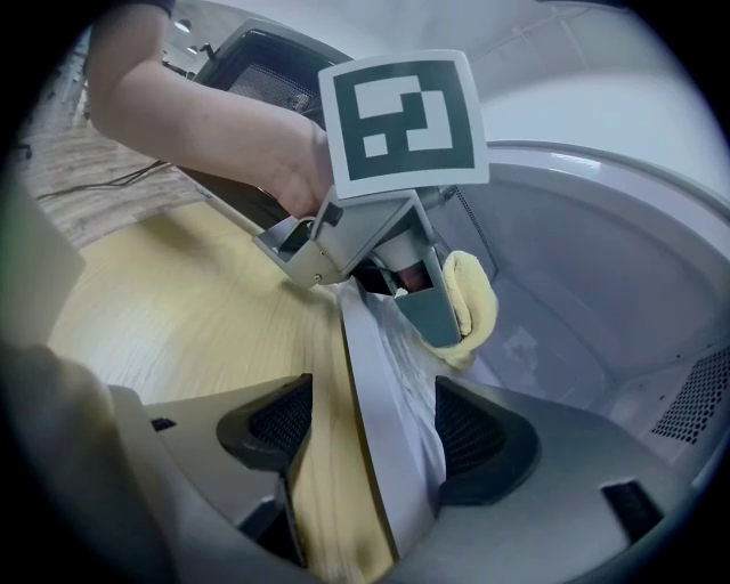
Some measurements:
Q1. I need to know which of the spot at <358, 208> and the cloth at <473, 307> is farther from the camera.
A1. The cloth at <473, 307>

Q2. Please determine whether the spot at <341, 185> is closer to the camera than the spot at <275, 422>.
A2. No

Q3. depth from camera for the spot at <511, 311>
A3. 265 mm

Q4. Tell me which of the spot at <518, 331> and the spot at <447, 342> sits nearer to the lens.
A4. The spot at <447, 342>

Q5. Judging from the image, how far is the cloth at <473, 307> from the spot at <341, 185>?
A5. 135 mm

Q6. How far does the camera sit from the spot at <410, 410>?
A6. 89 mm

